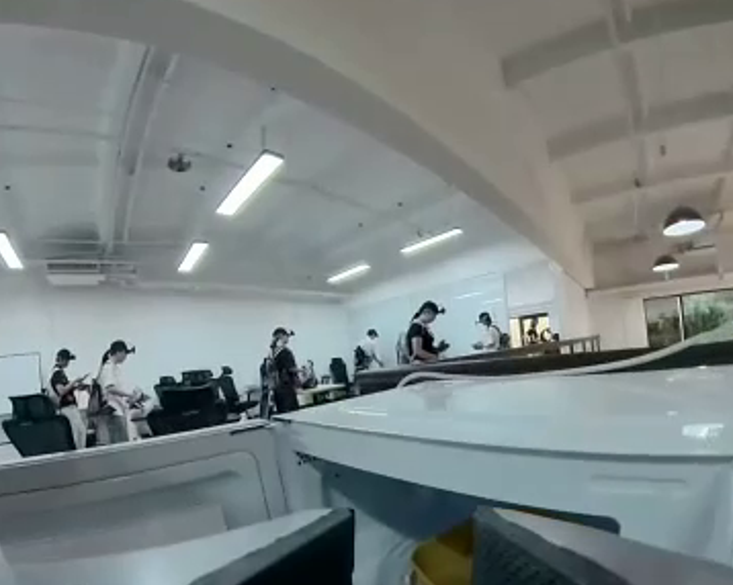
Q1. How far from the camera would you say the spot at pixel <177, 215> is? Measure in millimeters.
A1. Around 4596 mm

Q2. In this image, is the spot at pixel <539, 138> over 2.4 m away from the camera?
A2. Yes

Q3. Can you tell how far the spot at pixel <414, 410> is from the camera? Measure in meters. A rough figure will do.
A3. Around 0.27 m

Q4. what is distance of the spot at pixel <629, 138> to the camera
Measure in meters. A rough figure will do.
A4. Around 3.05 m

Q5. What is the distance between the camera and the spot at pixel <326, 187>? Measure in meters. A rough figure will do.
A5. Around 4.69 m

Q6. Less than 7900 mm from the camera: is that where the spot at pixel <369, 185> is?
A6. Yes

